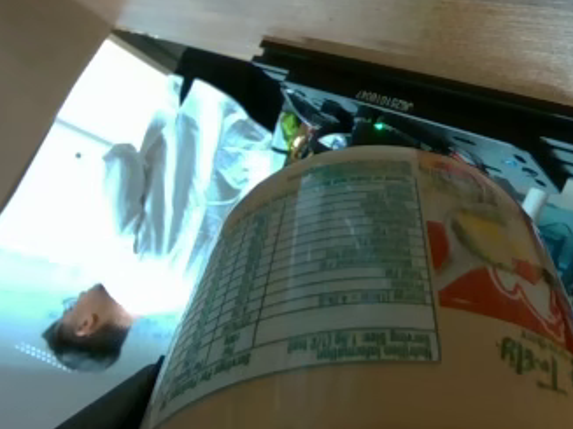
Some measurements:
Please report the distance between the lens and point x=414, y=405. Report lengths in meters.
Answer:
0.06
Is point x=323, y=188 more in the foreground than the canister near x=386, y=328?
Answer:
No
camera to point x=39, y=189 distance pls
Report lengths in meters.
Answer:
2.38
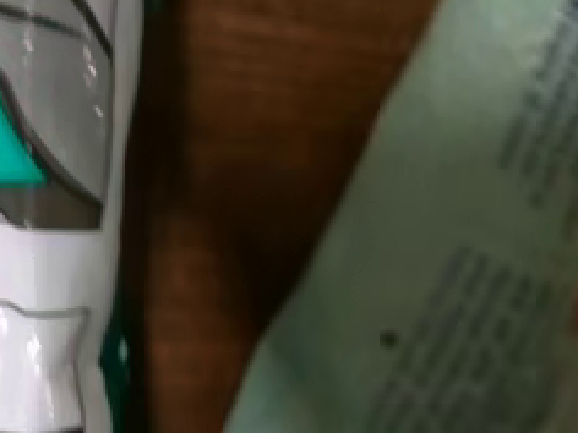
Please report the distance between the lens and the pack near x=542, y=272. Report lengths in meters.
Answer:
0.12
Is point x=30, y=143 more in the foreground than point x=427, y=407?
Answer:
Yes
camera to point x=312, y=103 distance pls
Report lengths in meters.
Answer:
0.11
